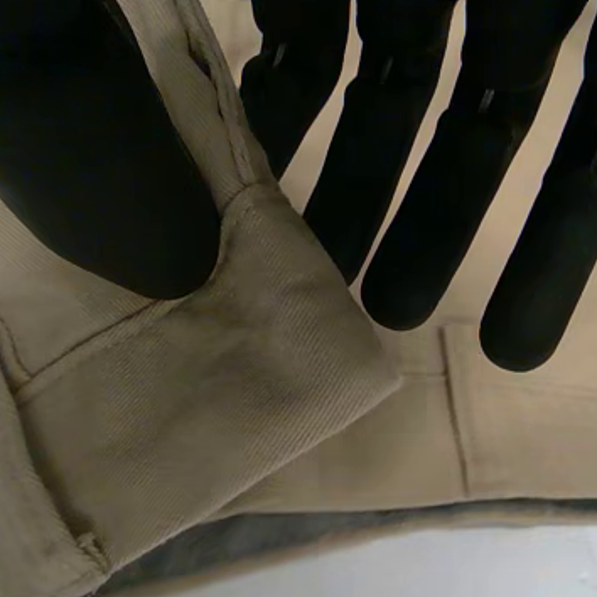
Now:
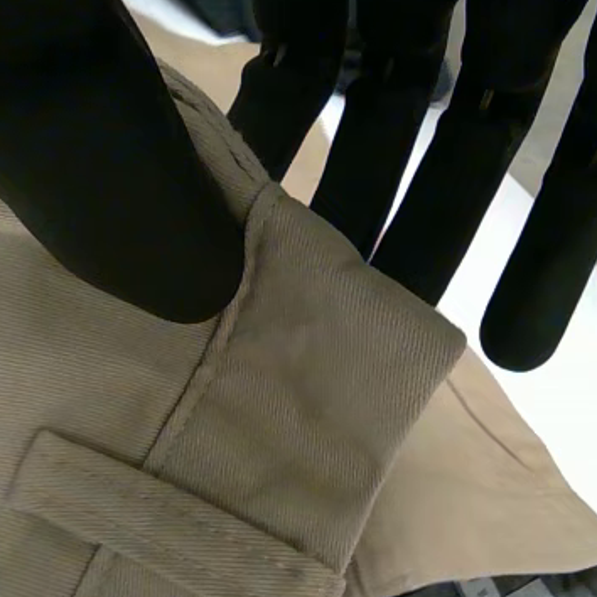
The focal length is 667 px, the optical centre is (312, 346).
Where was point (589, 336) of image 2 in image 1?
out of view
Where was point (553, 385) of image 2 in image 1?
out of view
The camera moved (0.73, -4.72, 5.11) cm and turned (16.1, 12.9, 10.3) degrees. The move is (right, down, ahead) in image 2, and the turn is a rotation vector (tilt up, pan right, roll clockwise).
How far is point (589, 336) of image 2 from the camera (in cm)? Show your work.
In image 1: out of view, so can't triangulate
Estimated depth ≈ 51.8 cm
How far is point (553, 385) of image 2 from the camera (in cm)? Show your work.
In image 1: out of view, so can't triangulate
Estimated depth ≈ 42.0 cm
